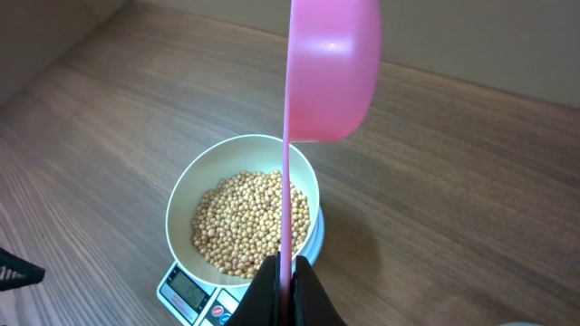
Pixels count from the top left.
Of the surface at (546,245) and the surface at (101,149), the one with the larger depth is the surface at (101,149).
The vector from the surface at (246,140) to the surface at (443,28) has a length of 30.5 centimeters.
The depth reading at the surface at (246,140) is 34.8 centimeters.
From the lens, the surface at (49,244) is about 47.1 centimeters away.
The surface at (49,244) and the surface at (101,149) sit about 18.0 centimeters from each other.
